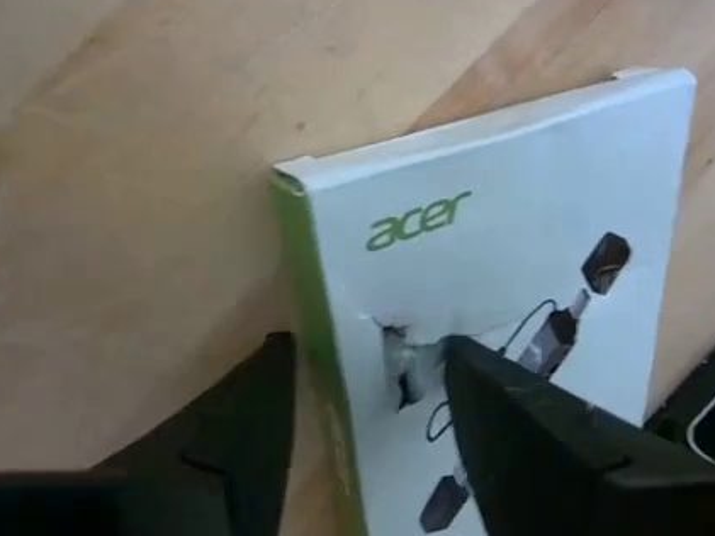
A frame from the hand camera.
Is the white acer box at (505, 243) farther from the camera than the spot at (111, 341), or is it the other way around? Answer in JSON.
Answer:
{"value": "white acer box at (505, 243)"}
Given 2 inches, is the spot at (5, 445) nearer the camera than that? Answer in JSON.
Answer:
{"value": false}
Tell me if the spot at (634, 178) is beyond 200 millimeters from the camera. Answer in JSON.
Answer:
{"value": false}
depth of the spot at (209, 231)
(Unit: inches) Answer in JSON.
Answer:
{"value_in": 2.9}
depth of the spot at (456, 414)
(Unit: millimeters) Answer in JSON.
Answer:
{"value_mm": 99}
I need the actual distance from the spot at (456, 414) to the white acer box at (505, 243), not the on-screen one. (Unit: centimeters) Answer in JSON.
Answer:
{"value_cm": 3.2}
